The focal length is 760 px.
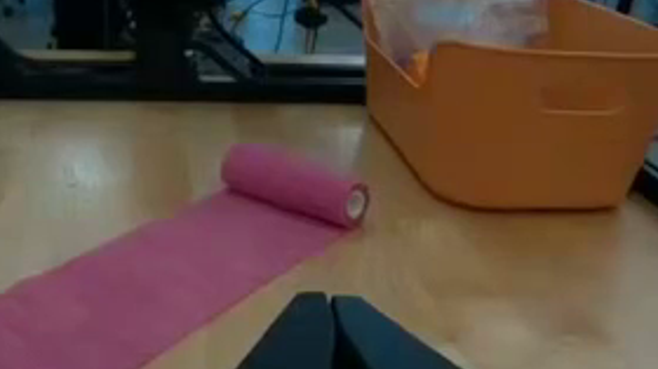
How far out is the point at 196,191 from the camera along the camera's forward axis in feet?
1.759

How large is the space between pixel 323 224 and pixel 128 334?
0.170m

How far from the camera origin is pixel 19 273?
0.418m

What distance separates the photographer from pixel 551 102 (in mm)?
511

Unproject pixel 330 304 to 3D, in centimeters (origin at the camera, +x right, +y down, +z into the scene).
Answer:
(0.0, 1.6, 10.2)

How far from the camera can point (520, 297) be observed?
447 mm

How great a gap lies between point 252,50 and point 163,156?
0.256 meters

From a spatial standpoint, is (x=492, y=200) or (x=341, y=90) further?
(x=341, y=90)

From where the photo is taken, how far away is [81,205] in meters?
0.501

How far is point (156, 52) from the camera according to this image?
2.291ft

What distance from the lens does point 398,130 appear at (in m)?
0.621

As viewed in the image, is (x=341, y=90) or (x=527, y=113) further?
(x=341, y=90)

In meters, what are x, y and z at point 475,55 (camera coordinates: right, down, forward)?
(0.091, -0.081, 0.494)

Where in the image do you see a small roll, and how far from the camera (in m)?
[294, 184], 0.507 m

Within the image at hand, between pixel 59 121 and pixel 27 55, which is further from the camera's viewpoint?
pixel 27 55

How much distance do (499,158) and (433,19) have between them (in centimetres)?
20.9

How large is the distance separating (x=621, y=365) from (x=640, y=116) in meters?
0.202

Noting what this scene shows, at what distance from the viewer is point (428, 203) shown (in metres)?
0.554
